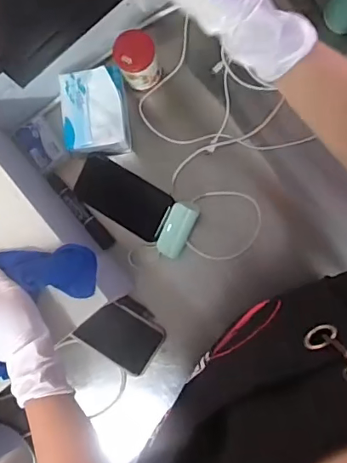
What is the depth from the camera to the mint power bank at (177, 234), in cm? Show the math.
Edges: (188, 203), (164, 256)
Real size across the line of sight ≈ 8.5 cm
Apparent size = √((188 − 164)² + (256 − 203)²) = 58 px
Focal length ≈ 480 px
Depth = focal length × real size / apparent size = 480 × 8.5 / 58 = 70.3 cm
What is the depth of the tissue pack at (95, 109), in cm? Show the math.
Edges: (100, 65), (100, 152)
Real size across the line of sight ≈ 12.6 cm
Apparent size = 152 − 65 = 87 px
Depth = focal length × real size / apparent size = 480 × 12.6 / 87 = 69.5 cm
